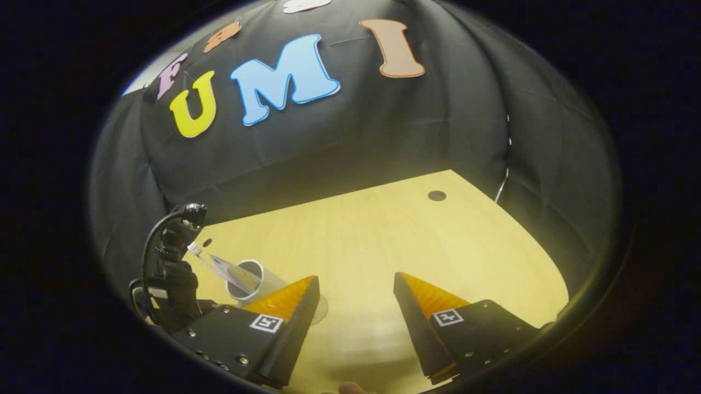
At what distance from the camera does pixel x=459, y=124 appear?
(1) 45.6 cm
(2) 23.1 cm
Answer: 1
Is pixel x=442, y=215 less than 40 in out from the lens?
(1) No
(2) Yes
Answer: 2
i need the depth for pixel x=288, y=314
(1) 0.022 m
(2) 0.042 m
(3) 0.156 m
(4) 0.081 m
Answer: 4
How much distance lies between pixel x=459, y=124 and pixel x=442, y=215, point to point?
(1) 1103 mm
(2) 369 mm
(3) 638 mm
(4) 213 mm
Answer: 2
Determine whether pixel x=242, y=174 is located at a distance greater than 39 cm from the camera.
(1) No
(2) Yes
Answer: 2
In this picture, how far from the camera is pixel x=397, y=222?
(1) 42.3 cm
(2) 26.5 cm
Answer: 1
